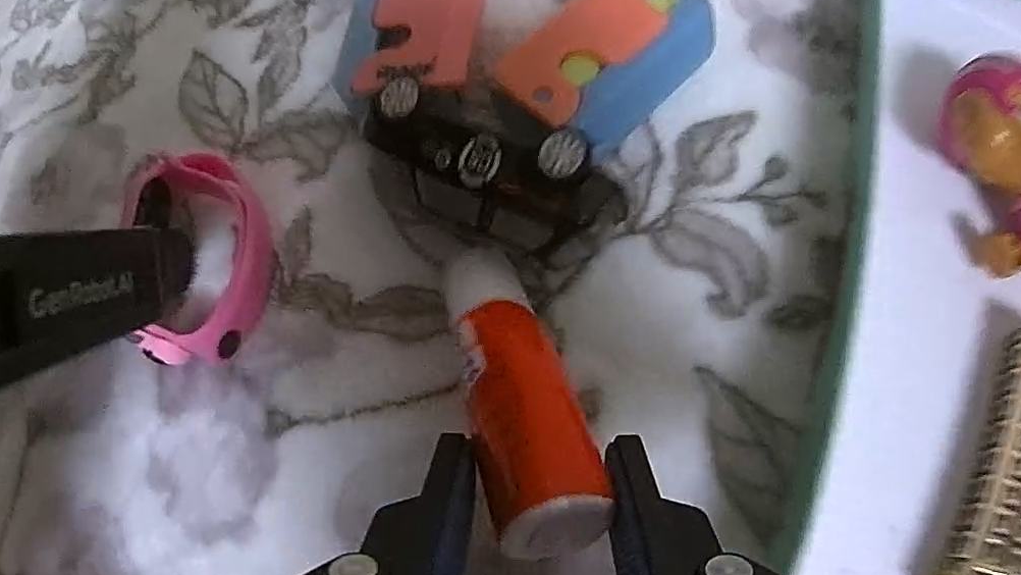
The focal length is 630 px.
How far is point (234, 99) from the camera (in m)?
0.195
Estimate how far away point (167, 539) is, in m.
0.144
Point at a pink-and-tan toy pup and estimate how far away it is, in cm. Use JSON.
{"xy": [992, 132], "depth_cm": 12.8}
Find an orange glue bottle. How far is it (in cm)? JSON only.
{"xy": [546, 482], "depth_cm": 10.0}
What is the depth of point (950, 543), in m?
0.121
